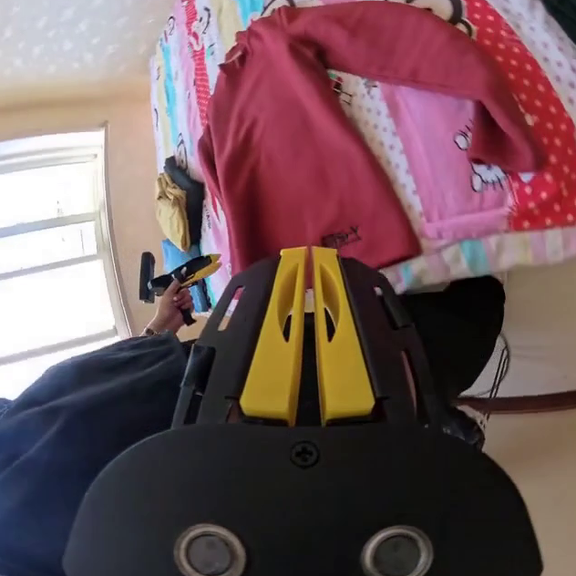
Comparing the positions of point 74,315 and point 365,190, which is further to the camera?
point 74,315

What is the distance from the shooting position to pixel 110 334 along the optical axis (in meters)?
1.48

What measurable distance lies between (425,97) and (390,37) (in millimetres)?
109

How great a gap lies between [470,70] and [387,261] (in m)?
0.26

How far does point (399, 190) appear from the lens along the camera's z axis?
304mm

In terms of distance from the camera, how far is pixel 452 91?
198 millimetres

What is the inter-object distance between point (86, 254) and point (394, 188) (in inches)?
73.19

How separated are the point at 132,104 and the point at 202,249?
148.4 cm

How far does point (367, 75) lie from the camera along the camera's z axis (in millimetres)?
288

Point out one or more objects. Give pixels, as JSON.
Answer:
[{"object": "window", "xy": [21, 267]}]

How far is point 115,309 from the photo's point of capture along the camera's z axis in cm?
146.2

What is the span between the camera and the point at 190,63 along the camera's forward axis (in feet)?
2.37

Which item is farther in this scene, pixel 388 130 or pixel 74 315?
pixel 74 315

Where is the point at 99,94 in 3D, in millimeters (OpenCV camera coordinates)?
(-1381, -1313, 1186)

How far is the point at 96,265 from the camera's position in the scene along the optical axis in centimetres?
144.7

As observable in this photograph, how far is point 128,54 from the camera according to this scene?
3.217 ft

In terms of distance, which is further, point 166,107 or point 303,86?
point 166,107

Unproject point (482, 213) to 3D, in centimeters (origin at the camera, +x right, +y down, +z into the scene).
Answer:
(22.1, -7.8, 23.0)
